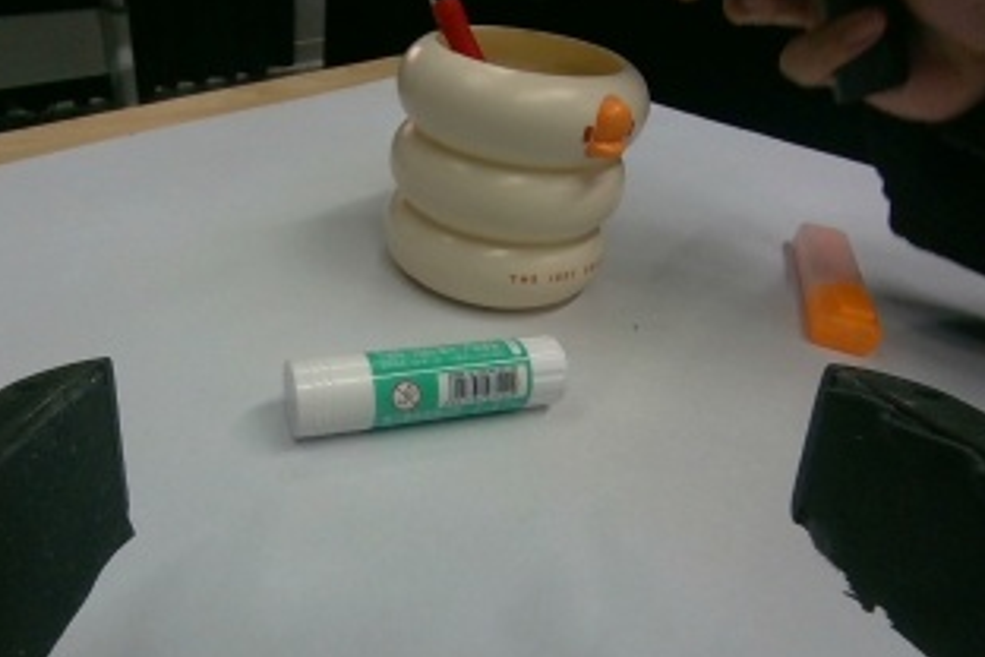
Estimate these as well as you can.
Q1. will need to grip the glue stick seen at (415,383), how wide is it
In cm, please.
A1. Approximately 2.3 cm

Q2. I need the length of the glue stick seen at (415,383). In cm, please.
A2. Approximately 9.7 cm

